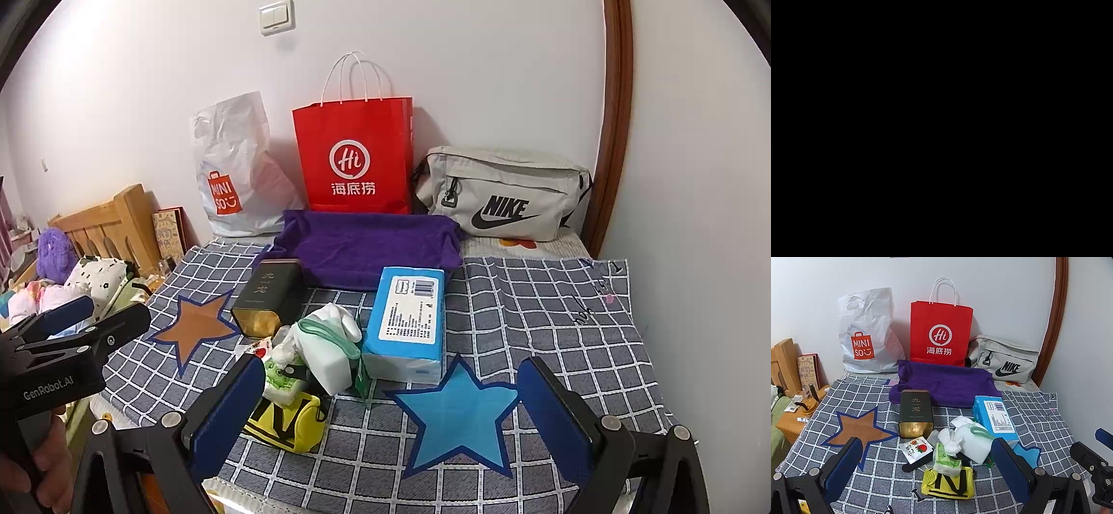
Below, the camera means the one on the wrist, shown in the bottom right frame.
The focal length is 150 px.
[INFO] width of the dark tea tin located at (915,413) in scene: 7.8 centimetres.
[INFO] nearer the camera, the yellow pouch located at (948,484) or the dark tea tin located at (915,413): The yellow pouch.
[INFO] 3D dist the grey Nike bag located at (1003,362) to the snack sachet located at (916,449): 49.3 centimetres.
